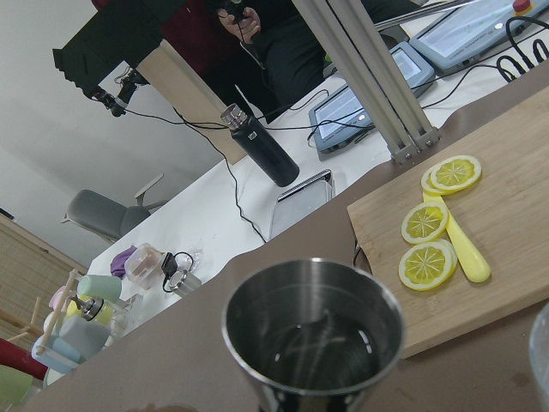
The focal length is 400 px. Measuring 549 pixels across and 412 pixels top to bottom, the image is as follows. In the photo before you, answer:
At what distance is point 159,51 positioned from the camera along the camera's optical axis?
3.457ft

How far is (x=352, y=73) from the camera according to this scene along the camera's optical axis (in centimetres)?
49.8

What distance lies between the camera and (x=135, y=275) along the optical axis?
1.08m

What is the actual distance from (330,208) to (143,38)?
729 mm

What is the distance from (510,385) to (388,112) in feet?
1.13

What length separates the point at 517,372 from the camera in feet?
1.07

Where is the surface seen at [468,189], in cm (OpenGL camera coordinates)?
(22.3, 2.2, -45.8)

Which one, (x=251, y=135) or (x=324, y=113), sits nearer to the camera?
(x=251, y=135)

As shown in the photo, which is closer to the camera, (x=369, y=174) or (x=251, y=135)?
(x=369, y=174)

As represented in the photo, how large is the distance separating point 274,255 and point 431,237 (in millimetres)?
271

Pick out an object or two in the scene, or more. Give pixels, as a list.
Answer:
- jigger cup (312, 330)

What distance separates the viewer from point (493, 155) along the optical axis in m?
0.47

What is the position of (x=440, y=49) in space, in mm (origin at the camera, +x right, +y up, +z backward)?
(359, 345, -865)

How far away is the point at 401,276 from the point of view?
0.43 meters

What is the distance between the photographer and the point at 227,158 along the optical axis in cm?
124.3

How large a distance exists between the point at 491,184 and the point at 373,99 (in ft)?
0.59

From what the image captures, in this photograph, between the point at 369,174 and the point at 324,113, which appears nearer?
the point at 369,174

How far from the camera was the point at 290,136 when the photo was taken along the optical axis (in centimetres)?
113.3
